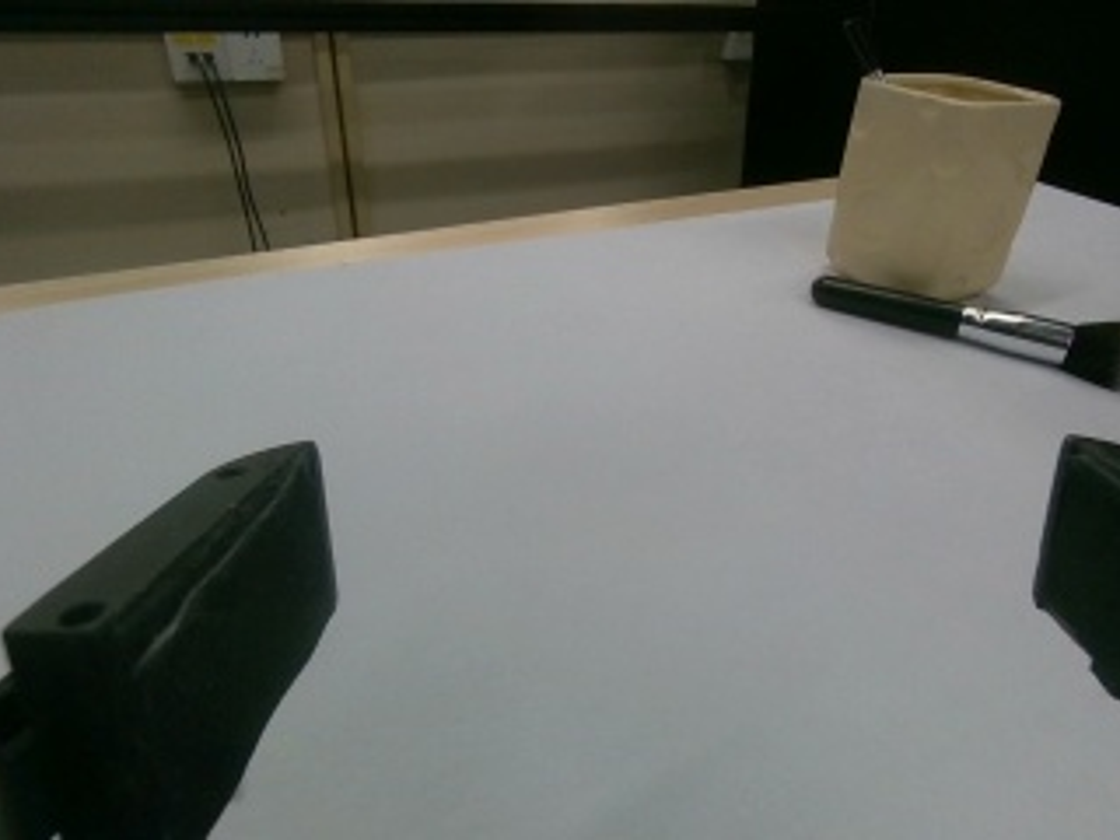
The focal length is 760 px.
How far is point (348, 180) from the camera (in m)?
1.472
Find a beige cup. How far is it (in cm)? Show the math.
Pixel: (950, 131)
Opposite edges: (845, 163), (1026, 203)
Apparent size = √((1026 - 845)² + (203 - 163)²) = 185 px
True size ≈ 9.7 cm
Distance from the camera = focal length · true size / apparent size = 760 · 9.7 / 185 = 39.8 cm
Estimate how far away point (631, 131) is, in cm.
172.6
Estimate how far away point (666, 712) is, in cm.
19.6
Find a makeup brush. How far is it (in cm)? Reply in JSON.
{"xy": [1107, 351], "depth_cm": 35.3}
